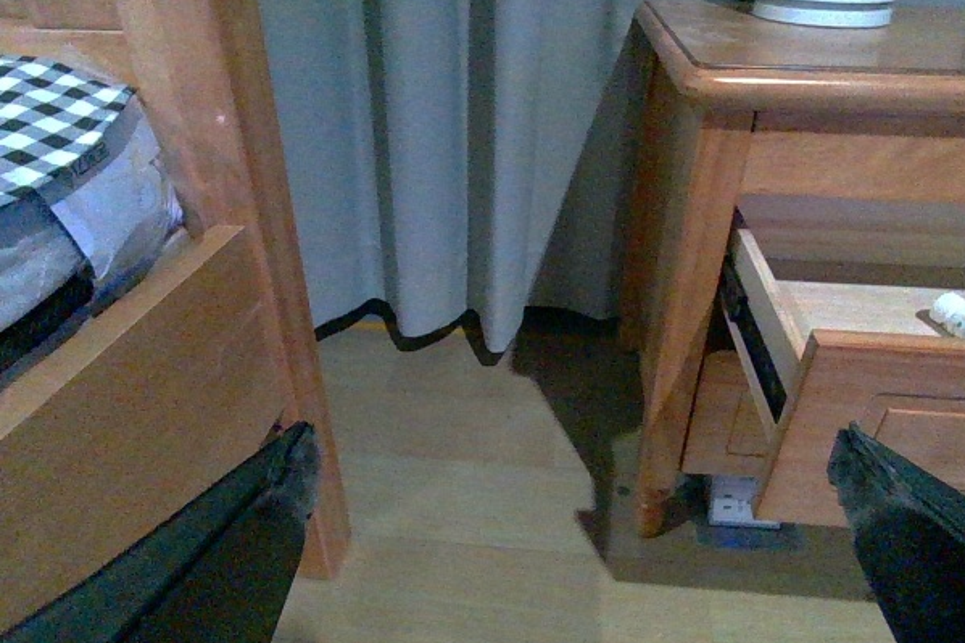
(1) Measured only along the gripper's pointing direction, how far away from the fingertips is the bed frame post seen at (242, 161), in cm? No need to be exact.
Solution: 34
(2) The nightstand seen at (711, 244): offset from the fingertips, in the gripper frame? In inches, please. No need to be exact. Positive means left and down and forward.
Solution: (-6, 5, 16)
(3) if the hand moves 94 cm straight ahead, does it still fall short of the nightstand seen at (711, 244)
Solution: No
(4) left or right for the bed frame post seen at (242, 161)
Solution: left
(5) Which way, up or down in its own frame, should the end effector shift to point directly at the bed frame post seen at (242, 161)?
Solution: down
